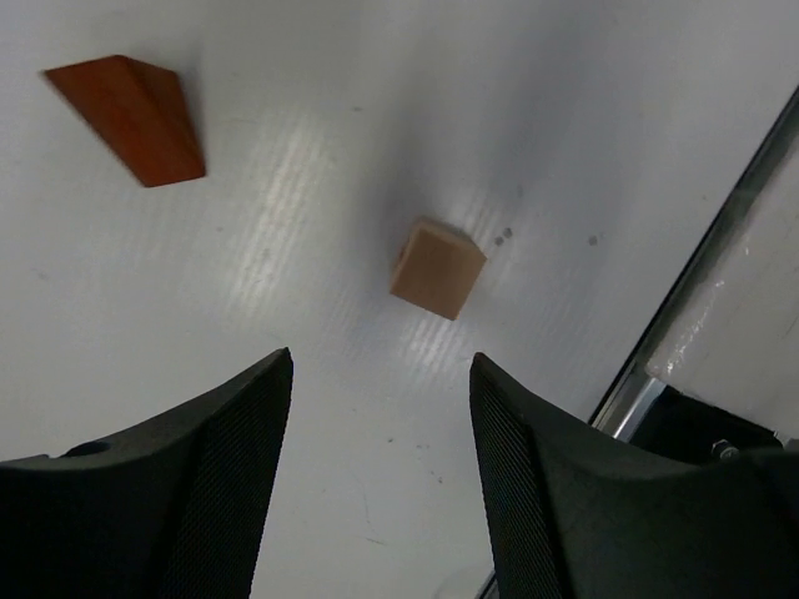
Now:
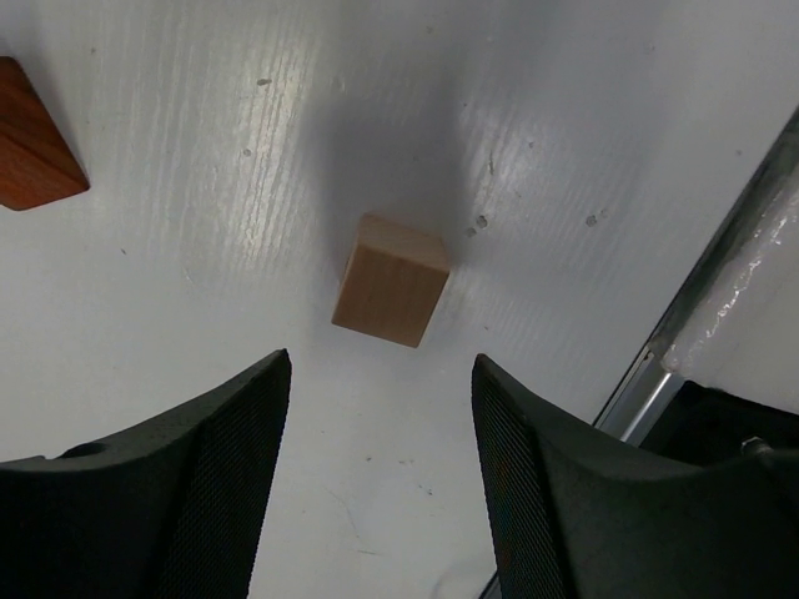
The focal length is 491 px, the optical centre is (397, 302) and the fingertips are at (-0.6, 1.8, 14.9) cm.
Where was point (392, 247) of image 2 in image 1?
[444, 236]
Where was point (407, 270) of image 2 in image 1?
[455, 253]
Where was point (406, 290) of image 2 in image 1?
[453, 270]
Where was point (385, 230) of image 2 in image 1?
[436, 226]
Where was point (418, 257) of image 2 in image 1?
[464, 246]
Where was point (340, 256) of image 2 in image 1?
[396, 247]
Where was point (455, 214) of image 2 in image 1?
[488, 225]
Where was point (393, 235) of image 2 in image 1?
[443, 231]
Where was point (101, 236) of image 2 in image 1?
[205, 215]
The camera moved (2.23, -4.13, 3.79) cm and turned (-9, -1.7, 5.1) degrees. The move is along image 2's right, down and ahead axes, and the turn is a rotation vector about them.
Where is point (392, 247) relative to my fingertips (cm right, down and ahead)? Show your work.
Match in image 1: (444, 236)
Lens distortion: small
Corrected for the turn = (444, 236) rotated by (9, 1.7, -5.1) degrees = (451, 150)
Parallax in y = 150 − 247 = -97 px
Pixels from centre = 150 − 302 = -152 px
Depth = (focal length × move down − pixels from centre × move ahead) ÷ parallax = (491 × (-4.13) − (-152) × 3.79) ÷ (-97) = (-2027.83 − (-576.08)) ÷ (-97) = -1451.75 ÷ (-97) = 15.0 cm
Right of the camera = (x − centre x) × depth ÷ focal length = (392 − 397) × 15.0 ÷ 491 = -0.2 cm
Down from the camera = (y − centre y) × depth ÷ focal length = (247 − 302) × 15.0 ÷ 491 = -1.7 cm
Offset = (right, down, depth) − fingertips = (-0.2, -1.7, 15.0) − (-0.6, 1.8, 14.9) = (0.4, -3.5, 0.1) cm
Between the fingers? no
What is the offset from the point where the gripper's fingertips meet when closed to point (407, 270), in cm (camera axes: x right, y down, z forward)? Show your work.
Match in image 1: (455, 253)
Lens distortion: small
Corrected for the turn = (455, 253) rotated by (9, 1.7, -5.1) degrees = (464, 167)
Parallax in y = 167 − 270 = -103 px
Pixels from centre = 167 − 302 = -135 px
Depth = (focal length × move down − pixels from centre × move ahead) ÷ parallax = (491 × (-4.13) − (-135) × 3.79) ÷ (-103) = (-2027.83 − (-511.65)) ÷ (-103) = -1516.18 ÷ (-103) = 14.7 cm
Right of the camera = (x − centre x) × depth ÷ focal length = (407 − 397) × 14.7 ÷ 491 = 0.3 cm
Down from the camera = (y − centre y) × depth ÷ focal length = (270 − 302) × 14.7 ÷ 491 = -1.0 cm
Offset = (right, down, depth) − fingertips = (0.3, -1.0, 14.7) − (-0.6, 1.8, 14.9) = (0.9, -2.8, -0.2) cm
Between the fingers? no
